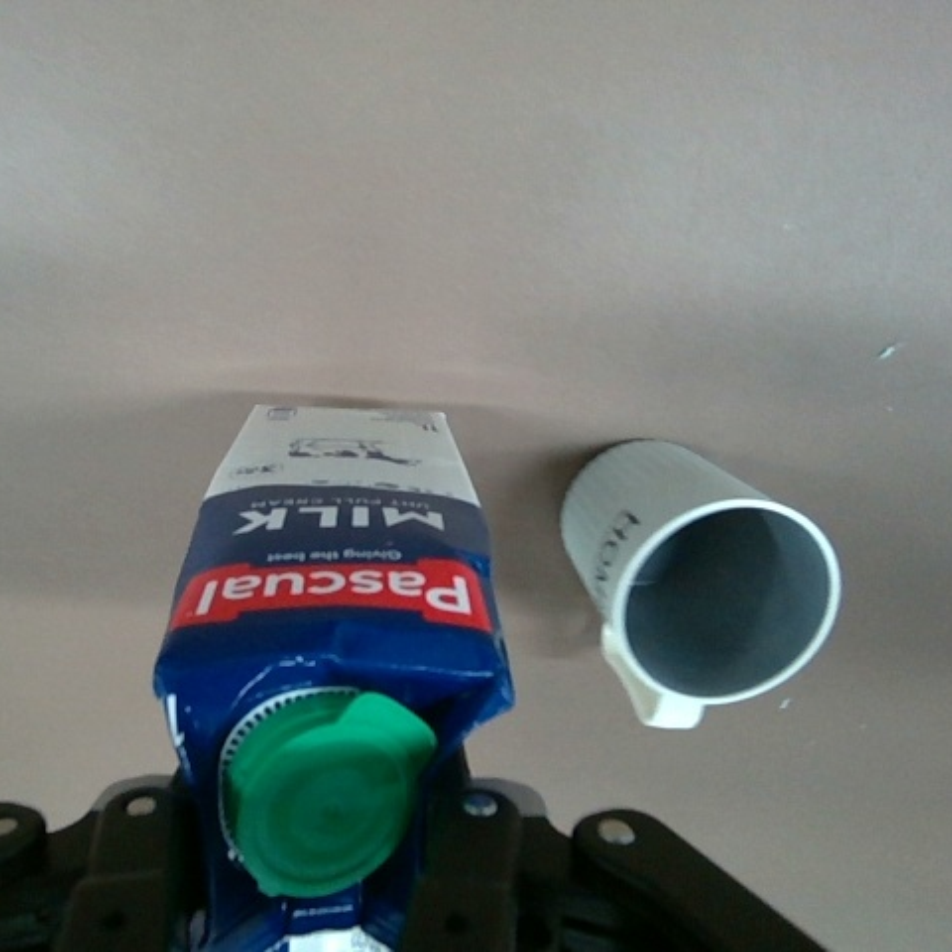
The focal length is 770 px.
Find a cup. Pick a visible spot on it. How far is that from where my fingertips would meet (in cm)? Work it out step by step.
Where the fingertips would meet: at (332, 775), depth ≈ 16.4 cm
Cup: at (713, 580), depth ≈ 34.6 cm
Ahead = object depth − fingertip depth = 34.6 − 16.4 = 18.2 cm
Right of the fingertips ≈ 16.0 cm
Down from the fingertips ≈ -1.9 cm
Straight-line distance = √(ahead² + right² + down²) = √(18.2² + 16.0² + (-1.9)²) = 24.3 cm
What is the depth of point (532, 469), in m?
0.359
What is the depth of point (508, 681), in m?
0.130
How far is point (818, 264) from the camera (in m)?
0.332
